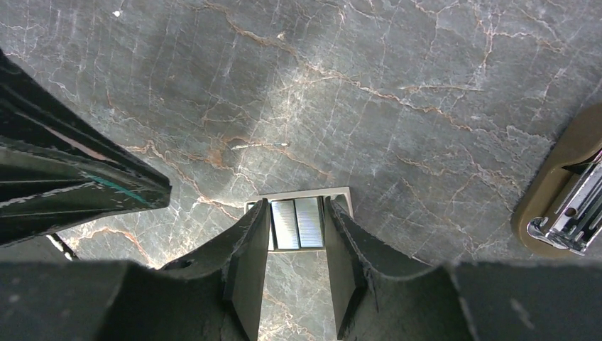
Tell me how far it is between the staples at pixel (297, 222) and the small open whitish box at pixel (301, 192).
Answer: 1.6 cm
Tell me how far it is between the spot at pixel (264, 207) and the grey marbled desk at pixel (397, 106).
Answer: 8.0 cm
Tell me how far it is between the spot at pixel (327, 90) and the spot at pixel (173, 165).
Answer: 10.4 cm
